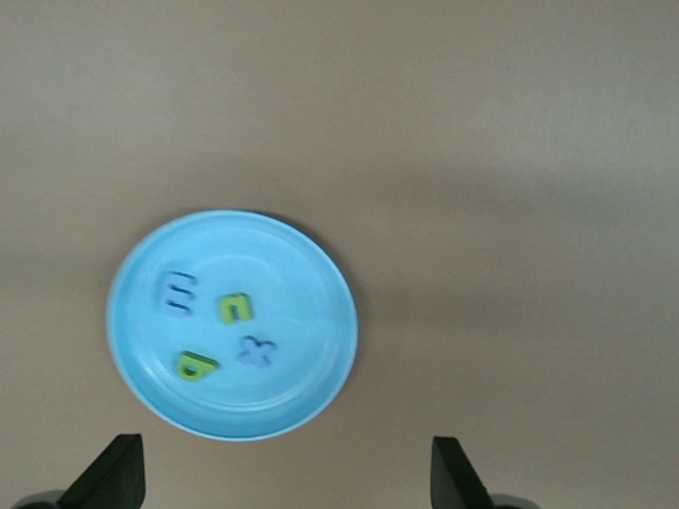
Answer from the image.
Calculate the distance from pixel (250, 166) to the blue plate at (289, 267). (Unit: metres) 0.086 m
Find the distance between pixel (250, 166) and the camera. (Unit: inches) 15.2 in
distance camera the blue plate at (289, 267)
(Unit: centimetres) 40.0 cm
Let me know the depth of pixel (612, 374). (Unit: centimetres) 45.2 cm
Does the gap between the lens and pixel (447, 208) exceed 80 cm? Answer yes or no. No
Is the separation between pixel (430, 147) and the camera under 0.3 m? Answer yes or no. No
